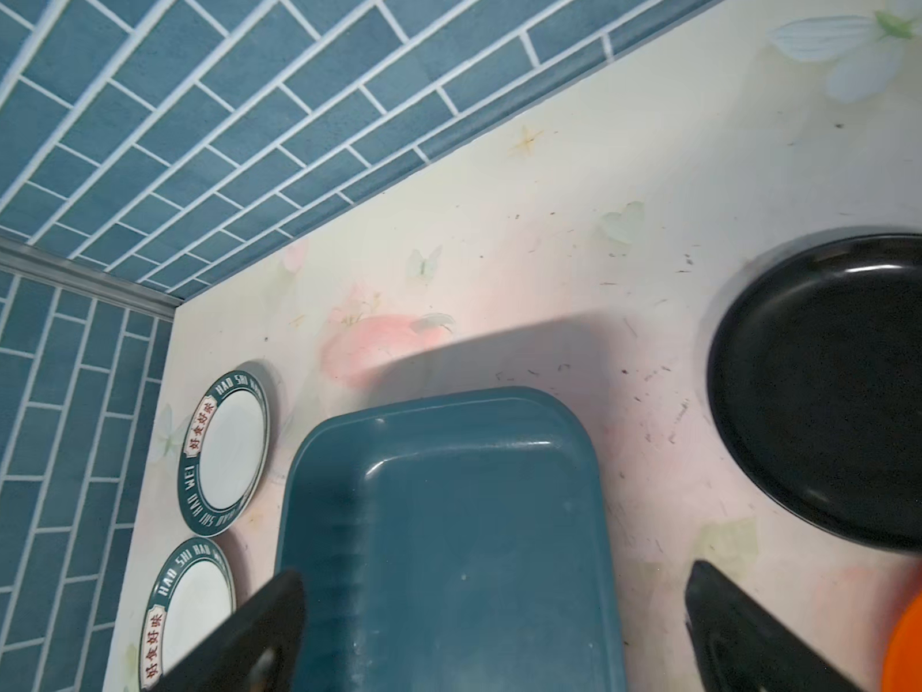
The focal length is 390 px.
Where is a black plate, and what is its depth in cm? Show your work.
Pixel: (877, 390)
Opposite edges: (869, 232), (869, 546)
Apparent size = 546 − 232 = 314 px
Actual size ≈ 15.3 cm
Distance = focal length × actual size ÷ apparent size = 390 × 15.3 ÷ 314 = 19.0 cm
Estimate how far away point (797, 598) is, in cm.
20.4
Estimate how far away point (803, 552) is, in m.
0.207
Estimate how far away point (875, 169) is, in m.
0.234
